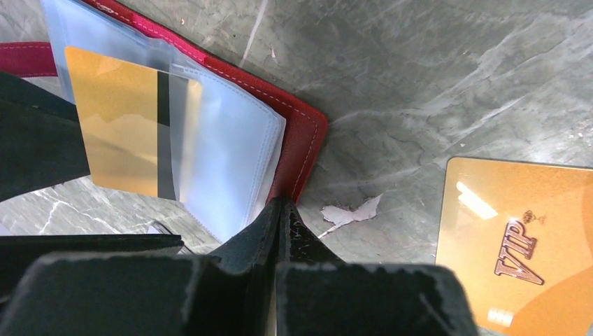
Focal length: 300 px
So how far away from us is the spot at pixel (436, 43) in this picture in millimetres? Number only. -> 90
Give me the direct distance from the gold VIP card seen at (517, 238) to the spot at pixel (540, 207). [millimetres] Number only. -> 15
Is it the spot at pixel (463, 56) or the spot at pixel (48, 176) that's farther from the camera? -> spot at pixel (48, 176)
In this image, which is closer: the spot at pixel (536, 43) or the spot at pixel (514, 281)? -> spot at pixel (536, 43)
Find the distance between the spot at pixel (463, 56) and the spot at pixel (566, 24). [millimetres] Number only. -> 23
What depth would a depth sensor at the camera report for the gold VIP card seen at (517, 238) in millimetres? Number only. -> 107
